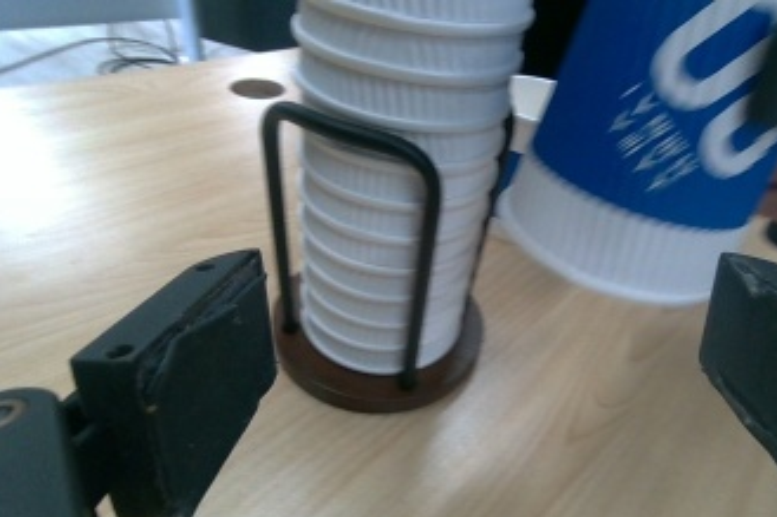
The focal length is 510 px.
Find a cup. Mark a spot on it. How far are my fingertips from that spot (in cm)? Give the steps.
Where the fingertips would meet: pixel (478, 261), depth ≈ 10.8 cm
Cup: pixel (627, 206), depth ≈ 13.4 cm
Forward = object depth - fingertip depth = 13.4 - 10.8 = 2.6 cm
Right of the fingertips ≈ 4.0 cm
Down from the fingertips ≈ -1.6 cm
Straight-line distance = √(forward² + right² + down²) = √(2.6² + 4.0² + (-1.6)²) = 5.0 cm
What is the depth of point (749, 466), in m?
0.246
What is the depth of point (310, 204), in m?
0.194
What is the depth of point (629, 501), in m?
0.221
